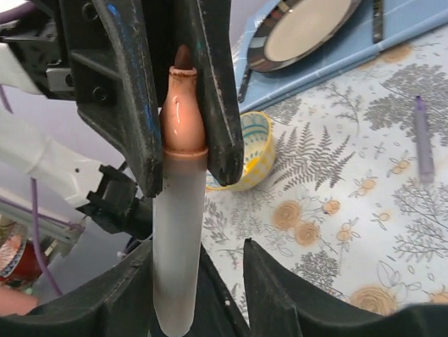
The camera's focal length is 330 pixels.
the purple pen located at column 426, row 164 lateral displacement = right: 20 cm
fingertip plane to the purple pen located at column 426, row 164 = 14 cm
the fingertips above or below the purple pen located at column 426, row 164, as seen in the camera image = below
